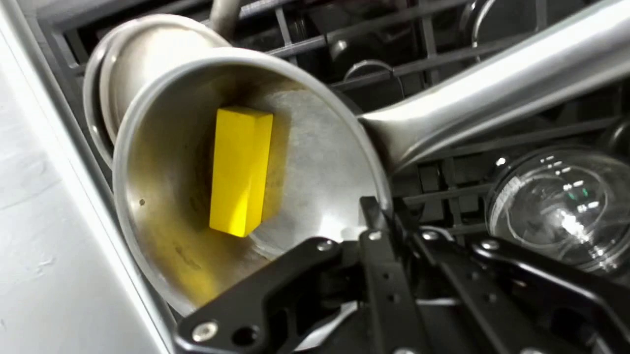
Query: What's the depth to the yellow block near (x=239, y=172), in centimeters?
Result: 21.8 centimetres
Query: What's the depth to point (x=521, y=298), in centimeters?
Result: 11.5 centimetres
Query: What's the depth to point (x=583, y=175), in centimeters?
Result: 32.7 centimetres
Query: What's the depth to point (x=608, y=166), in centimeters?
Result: 32.0 centimetres
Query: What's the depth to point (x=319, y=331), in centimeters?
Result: 11.7 centimetres
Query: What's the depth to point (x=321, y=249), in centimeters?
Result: 11.7 centimetres
